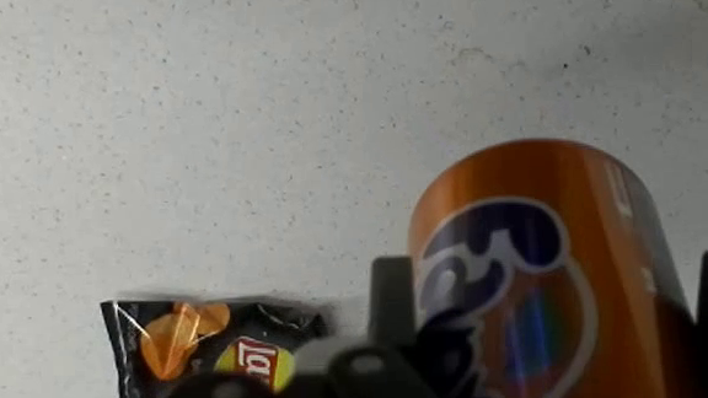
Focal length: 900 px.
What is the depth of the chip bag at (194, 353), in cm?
64.2
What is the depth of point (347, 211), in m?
0.62
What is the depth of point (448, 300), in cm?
15.6
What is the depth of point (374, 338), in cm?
13.4
